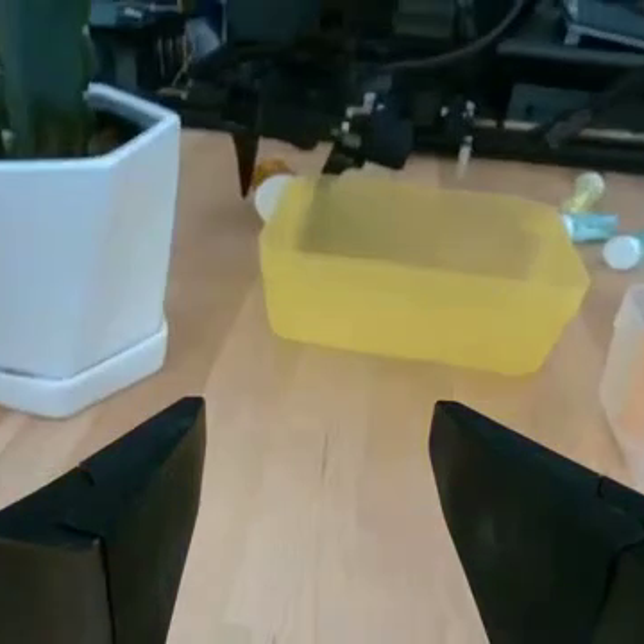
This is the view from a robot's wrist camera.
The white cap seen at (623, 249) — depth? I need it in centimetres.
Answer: 45.8 cm.
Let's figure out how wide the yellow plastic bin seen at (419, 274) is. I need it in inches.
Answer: 7.1 in.
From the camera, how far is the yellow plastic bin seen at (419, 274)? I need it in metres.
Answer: 0.322 m.
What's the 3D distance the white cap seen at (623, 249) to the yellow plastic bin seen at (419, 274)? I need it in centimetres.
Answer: 24.3 cm.
